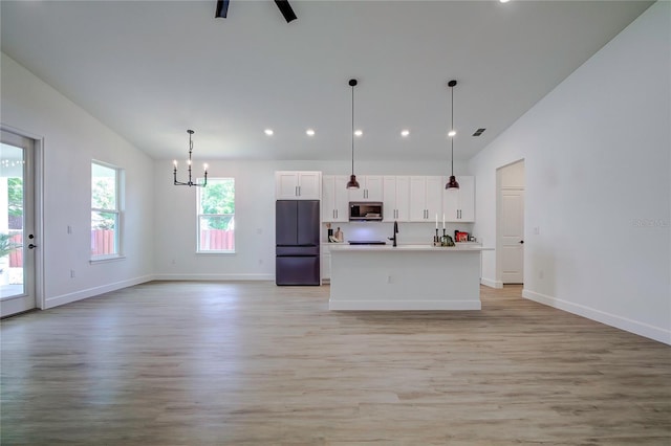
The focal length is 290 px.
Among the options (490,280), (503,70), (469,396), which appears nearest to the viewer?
(469,396)

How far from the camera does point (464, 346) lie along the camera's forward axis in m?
2.95

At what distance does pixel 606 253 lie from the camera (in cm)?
367

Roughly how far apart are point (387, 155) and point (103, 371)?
5.88 meters

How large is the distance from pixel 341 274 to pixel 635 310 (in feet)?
11.4

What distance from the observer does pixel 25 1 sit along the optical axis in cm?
309

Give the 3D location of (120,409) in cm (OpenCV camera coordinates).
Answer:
(-140, 122, 191)

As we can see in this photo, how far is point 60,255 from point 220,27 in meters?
4.20

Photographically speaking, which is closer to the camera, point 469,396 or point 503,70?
point 469,396

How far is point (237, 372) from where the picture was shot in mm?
2412

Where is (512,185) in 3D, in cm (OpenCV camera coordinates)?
(384, -81, 641)

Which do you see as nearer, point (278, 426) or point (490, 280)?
point (278, 426)

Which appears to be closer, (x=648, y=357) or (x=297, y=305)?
(x=648, y=357)

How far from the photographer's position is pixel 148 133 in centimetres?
568

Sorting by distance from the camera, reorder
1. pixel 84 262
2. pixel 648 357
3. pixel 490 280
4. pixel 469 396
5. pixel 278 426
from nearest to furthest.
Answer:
pixel 278 426, pixel 469 396, pixel 648 357, pixel 84 262, pixel 490 280

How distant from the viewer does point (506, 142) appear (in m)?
5.58

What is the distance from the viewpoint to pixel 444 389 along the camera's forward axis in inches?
84.3

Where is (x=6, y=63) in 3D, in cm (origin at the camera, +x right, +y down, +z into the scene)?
(-418, -204, 375)

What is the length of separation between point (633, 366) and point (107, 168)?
26.2 feet

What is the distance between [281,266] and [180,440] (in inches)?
182

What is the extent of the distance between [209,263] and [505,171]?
273 inches

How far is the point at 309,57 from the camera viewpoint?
383 centimetres

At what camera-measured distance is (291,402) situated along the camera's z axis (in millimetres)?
1984
